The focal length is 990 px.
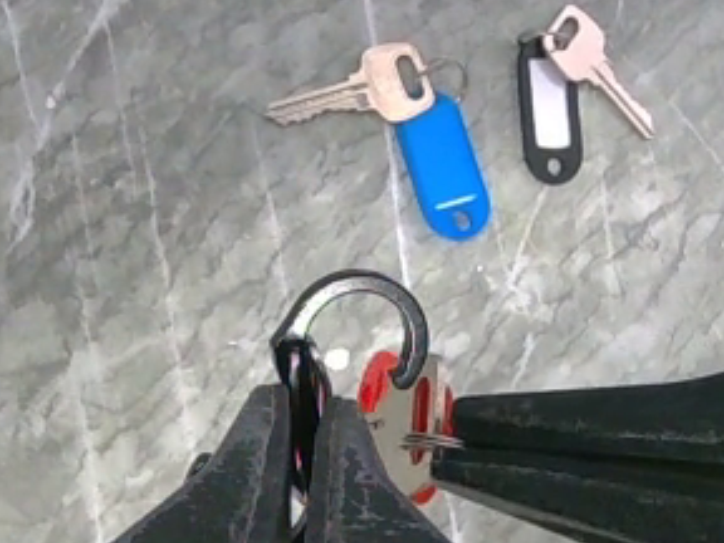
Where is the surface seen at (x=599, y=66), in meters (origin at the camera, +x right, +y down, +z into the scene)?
(0.080, -0.069, 0.332)

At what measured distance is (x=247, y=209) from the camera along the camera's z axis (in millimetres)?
290

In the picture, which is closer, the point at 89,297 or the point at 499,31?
the point at 89,297

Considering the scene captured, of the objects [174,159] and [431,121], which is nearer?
[174,159]

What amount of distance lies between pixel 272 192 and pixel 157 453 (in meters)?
0.083

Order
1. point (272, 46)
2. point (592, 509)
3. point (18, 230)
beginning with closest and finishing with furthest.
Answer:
point (592, 509) < point (18, 230) < point (272, 46)

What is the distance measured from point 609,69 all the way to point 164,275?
165 millimetres

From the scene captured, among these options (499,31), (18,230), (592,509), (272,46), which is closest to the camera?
(592,509)

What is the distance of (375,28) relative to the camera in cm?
30.8

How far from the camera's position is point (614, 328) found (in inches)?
13.06

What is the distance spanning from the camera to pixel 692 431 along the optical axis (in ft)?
0.383

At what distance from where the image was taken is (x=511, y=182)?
1.053 feet

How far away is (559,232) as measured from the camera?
0.326 metres

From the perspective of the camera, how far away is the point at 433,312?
308 mm

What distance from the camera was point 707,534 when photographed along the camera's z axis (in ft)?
0.362

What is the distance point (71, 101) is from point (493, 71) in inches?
5.23

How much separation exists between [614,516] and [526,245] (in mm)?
205

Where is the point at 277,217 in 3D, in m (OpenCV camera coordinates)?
(-0.025, -0.016, 0.293)

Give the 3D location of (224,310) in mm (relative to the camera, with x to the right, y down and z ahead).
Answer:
(-40, 11, 286)

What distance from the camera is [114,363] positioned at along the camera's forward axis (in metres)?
0.275

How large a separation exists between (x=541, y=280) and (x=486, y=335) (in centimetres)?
2.7
